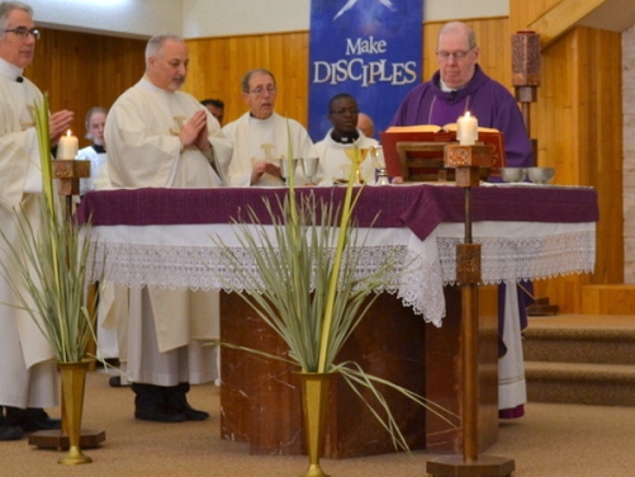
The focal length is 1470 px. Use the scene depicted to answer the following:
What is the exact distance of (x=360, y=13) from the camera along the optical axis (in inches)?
481

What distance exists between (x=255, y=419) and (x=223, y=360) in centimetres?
35

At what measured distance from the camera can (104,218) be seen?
5.93 metres

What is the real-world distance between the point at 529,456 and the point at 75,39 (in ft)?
27.8

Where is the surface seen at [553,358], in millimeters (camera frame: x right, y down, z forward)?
(1350, 687, 8370)

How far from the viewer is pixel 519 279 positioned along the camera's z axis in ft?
18.1

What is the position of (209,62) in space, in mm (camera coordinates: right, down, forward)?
(-967, -1578, 13219)

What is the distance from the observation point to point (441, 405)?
18.7 feet

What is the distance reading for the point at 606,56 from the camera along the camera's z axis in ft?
33.7

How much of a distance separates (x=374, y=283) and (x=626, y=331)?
3.32 metres

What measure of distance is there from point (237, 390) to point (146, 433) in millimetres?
746

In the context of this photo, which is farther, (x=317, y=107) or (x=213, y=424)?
(x=317, y=107)

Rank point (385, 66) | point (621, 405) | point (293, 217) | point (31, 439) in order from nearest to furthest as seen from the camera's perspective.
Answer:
point (293, 217) < point (31, 439) < point (621, 405) < point (385, 66)

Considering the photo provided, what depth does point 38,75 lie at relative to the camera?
12.9m

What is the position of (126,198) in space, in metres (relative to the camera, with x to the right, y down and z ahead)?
(-0.75, -0.16, 5.84)

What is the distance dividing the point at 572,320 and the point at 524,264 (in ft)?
11.6

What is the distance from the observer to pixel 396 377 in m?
5.75

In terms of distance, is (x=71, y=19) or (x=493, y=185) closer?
(x=493, y=185)

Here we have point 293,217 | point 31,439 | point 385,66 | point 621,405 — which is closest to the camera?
point 293,217

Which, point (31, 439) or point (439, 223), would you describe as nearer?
point (439, 223)

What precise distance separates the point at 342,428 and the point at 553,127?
479 cm

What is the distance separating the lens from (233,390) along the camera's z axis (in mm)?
6042

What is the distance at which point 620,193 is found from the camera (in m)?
10.4
